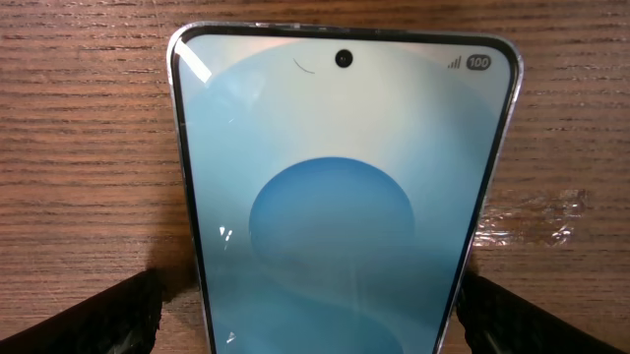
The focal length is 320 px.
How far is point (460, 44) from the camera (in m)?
0.063
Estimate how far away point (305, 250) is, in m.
0.081
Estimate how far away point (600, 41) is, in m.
0.070
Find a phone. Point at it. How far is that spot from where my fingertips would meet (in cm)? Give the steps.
Where the fingertips would meet: pixel (312, 290), depth: about 9.5 cm
Phone: pixel (342, 121), depth: about 6.8 cm
Ahead = object depth - fingertip depth = 6.8 - 9.5 = -2.7 cm
Right of the fingertips: about 0.7 cm
Down from the fingertips: about -4.6 cm
Distance = sqrt(ahead^2 + right^2 + down^2) = sqrt((-2.7)^2 + 0.7^2 + (-4.6)^2) = 5.4 cm
